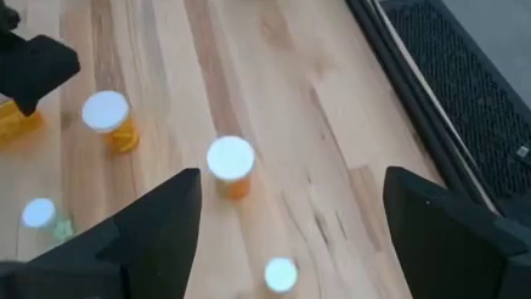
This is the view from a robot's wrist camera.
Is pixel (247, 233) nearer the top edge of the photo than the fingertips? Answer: no
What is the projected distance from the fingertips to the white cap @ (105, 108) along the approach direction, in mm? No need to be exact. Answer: 281
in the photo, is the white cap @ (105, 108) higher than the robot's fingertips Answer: yes
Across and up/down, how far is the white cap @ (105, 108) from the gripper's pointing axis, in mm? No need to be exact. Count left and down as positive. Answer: (+162, +78)
